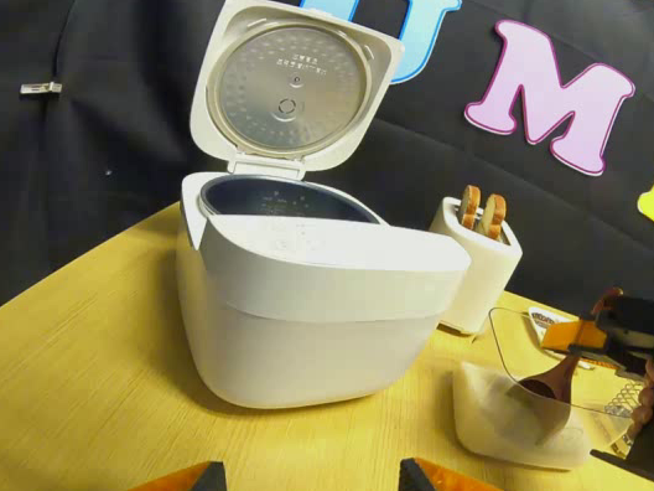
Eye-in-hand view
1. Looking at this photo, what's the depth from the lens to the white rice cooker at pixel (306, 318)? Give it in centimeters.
26.0 cm.
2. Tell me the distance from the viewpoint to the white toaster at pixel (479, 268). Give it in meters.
0.508 m.
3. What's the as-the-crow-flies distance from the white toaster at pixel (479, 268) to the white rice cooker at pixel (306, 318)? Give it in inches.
13.1 in.
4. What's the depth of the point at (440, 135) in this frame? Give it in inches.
29.3 in.
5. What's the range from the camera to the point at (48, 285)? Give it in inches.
15.7 in.
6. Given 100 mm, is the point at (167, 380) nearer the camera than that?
No.
